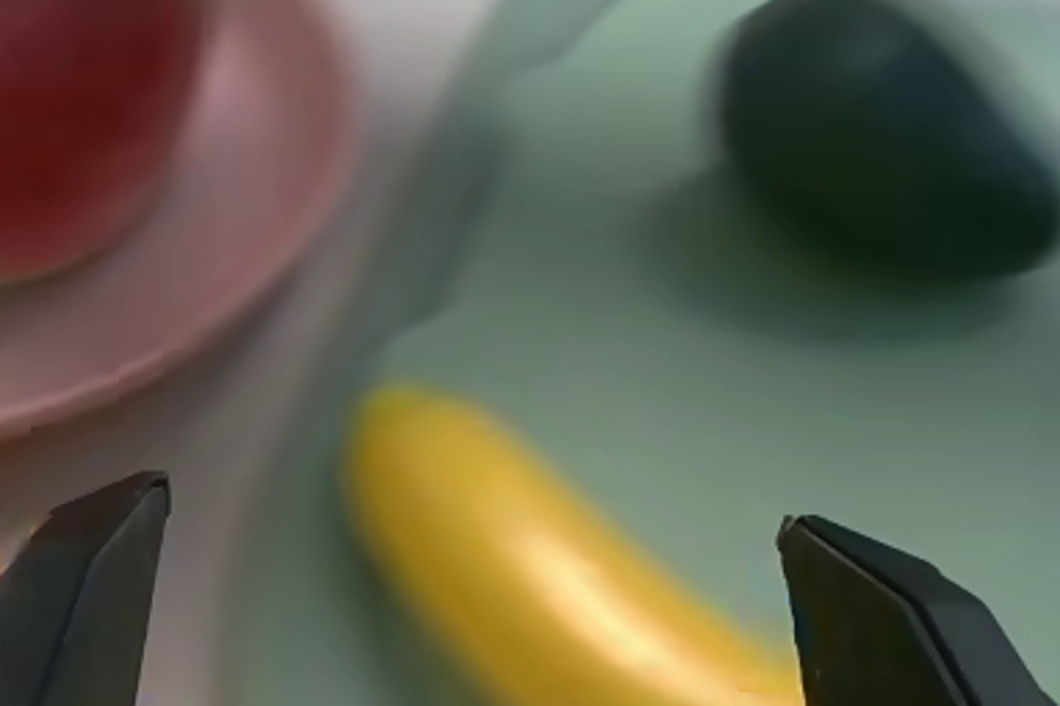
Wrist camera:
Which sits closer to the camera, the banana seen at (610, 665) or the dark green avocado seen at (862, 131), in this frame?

the banana

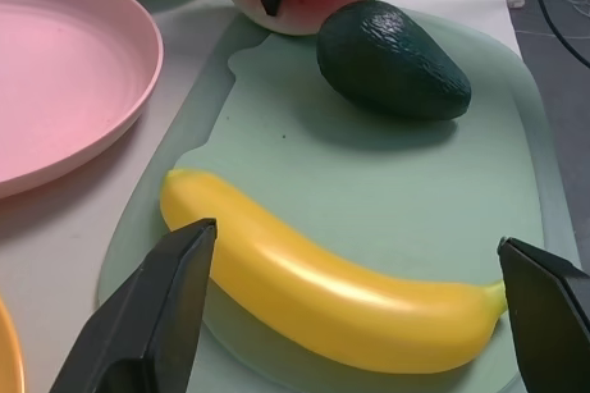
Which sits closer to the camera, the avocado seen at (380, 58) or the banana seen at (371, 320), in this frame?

the banana

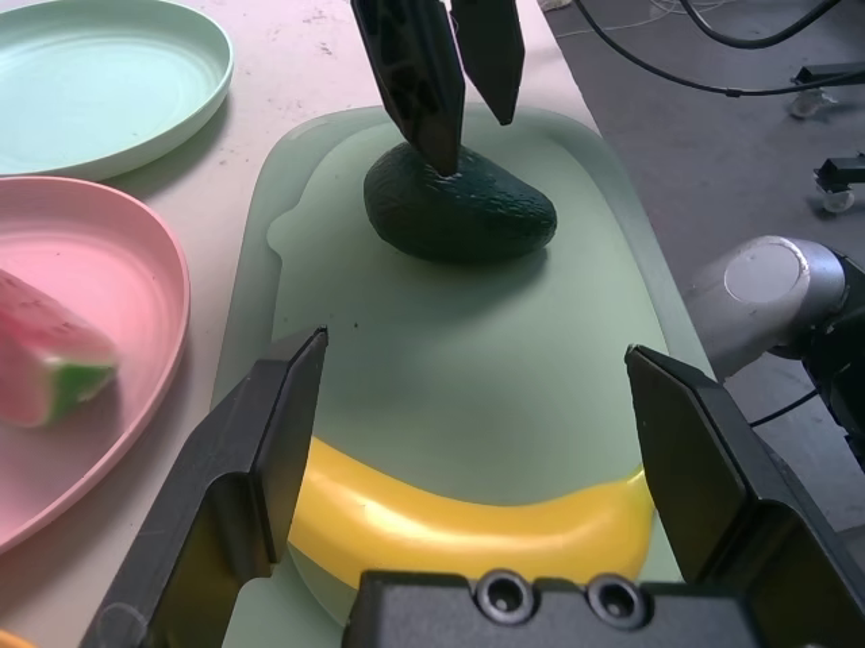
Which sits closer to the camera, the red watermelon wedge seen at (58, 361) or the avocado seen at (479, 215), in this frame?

the red watermelon wedge

